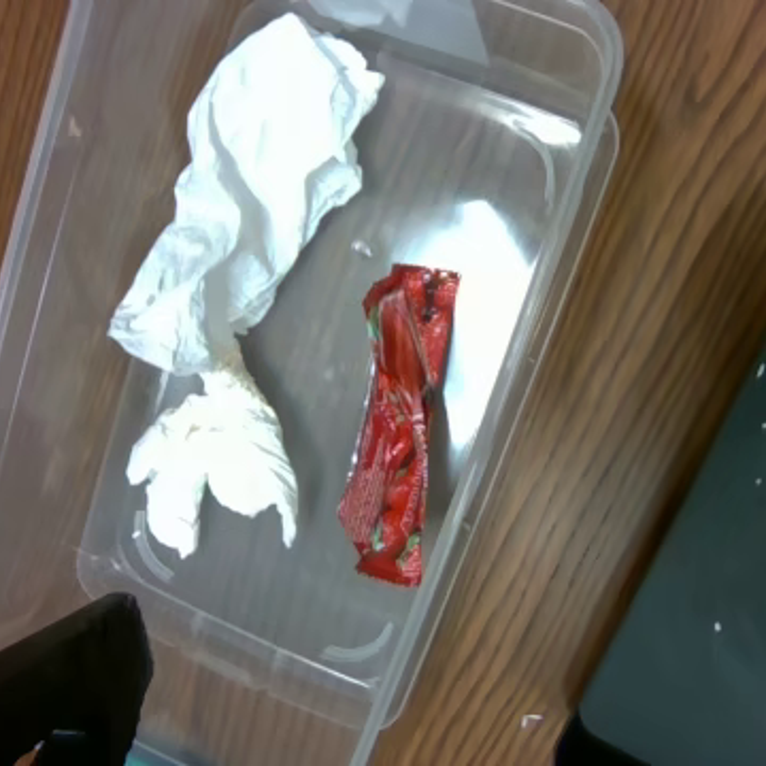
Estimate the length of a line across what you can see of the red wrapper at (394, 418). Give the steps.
Physical size ≈ 13.5 cm
Edges: (374, 577), (414, 267)
Size in the image = √((414 − 374)² + (577 − 267)²) = 313 px
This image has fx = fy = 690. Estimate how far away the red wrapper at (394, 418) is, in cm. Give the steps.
Depth = focal length × physical size / size in the image = 690 × 13.5 / 313 = 29.8 cm
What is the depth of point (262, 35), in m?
0.290
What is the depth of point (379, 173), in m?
0.323
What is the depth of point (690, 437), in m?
0.314
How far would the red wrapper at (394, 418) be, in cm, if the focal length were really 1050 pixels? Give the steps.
Depth = focal length × physical size / size in the image = 1050 × 13.5 / 313 = 45.3 cm
